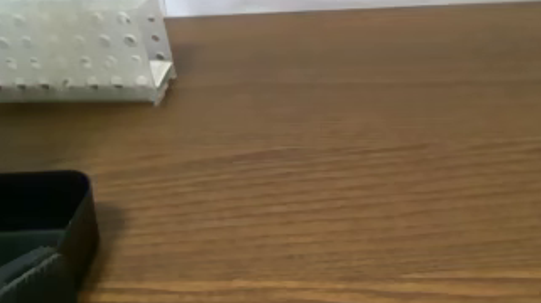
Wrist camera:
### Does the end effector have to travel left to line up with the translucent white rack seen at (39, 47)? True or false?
true

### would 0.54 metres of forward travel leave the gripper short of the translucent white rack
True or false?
false

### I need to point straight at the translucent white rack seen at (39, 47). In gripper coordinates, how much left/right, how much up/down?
left by 0.254 metres / down by 0.094 metres

